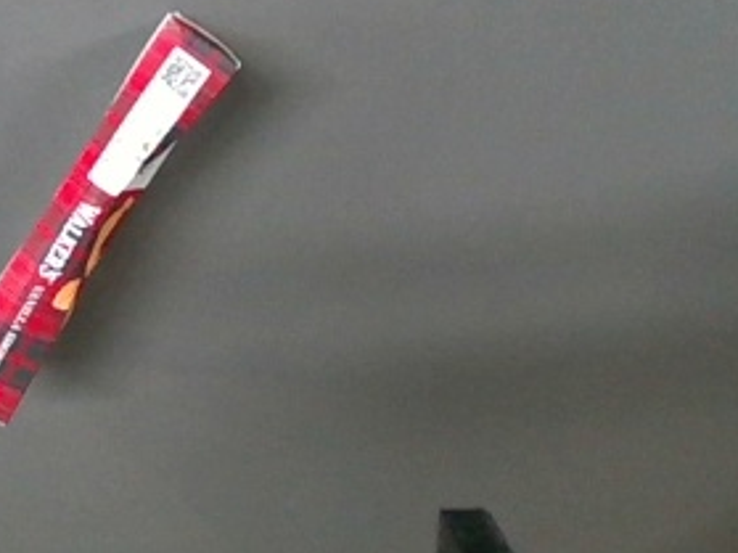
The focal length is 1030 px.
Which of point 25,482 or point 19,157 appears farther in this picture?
point 25,482

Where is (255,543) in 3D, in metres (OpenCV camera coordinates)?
(-0.068, 0.156, 0.613)

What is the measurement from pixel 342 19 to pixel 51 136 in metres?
0.17

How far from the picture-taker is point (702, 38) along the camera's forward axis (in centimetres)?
57.7

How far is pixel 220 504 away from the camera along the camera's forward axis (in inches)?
23.73

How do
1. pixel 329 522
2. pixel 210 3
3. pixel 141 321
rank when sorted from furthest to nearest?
pixel 329 522 > pixel 141 321 > pixel 210 3

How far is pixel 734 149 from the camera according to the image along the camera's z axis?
1.957ft

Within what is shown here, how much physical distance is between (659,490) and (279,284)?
257 millimetres

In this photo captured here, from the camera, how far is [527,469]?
62.9 cm

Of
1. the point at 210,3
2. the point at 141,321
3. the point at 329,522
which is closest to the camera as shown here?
the point at 210,3

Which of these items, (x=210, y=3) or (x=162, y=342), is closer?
(x=210, y=3)

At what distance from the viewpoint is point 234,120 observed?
21.47 inches

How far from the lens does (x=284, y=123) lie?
550 millimetres

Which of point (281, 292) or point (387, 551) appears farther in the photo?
point (387, 551)

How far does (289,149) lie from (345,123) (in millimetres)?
33

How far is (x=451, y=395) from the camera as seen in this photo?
608mm

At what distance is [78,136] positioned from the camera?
1.752ft

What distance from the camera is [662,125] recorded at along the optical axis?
58.5cm

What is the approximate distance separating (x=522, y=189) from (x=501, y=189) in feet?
0.04

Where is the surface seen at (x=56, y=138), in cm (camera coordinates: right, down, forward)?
(-16.8, -7.4, 53.3)

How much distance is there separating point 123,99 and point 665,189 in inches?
12.05

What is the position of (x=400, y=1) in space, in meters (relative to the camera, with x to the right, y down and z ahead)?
(0.016, -0.146, 0.544)

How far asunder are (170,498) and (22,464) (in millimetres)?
88
